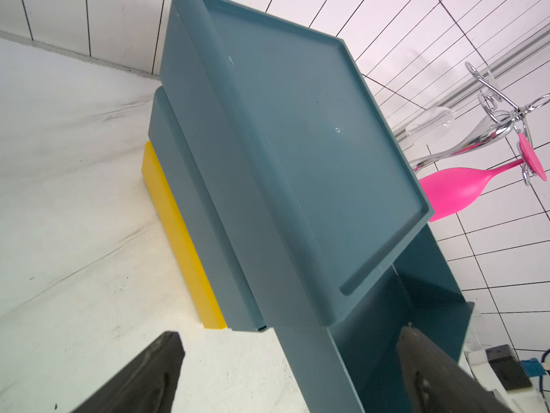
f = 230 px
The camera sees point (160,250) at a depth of 288 mm.
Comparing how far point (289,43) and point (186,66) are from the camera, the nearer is point (186,66).
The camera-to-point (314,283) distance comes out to 120 mm.
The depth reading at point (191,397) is 255 mm.
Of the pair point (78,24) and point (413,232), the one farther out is point (78,24).
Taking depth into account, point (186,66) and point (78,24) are 278 mm apart.
